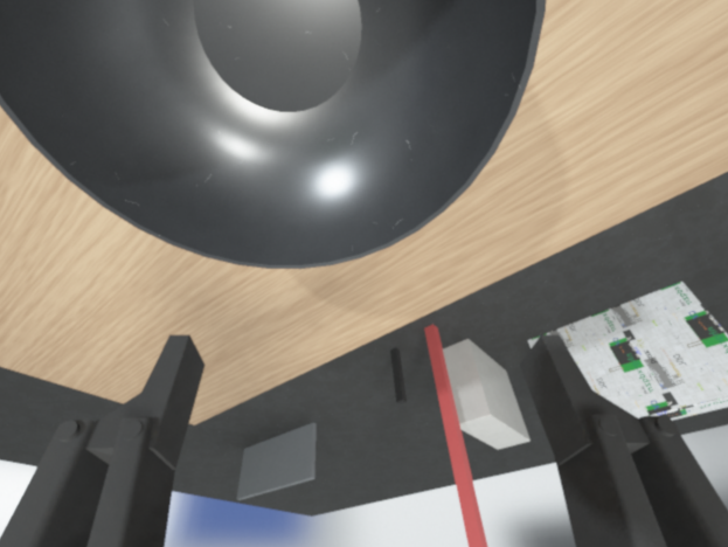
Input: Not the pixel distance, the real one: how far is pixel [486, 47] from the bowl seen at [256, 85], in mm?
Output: 117 millimetres.
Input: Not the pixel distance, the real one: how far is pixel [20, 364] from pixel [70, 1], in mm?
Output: 418 millimetres.
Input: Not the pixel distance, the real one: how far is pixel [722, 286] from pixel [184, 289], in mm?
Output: 2396 millimetres.
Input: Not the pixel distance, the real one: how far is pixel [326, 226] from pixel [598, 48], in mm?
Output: 173 millimetres.
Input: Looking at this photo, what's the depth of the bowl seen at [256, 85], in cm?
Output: 19.7 centimetres.
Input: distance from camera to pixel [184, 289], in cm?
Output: 32.0 centimetres.
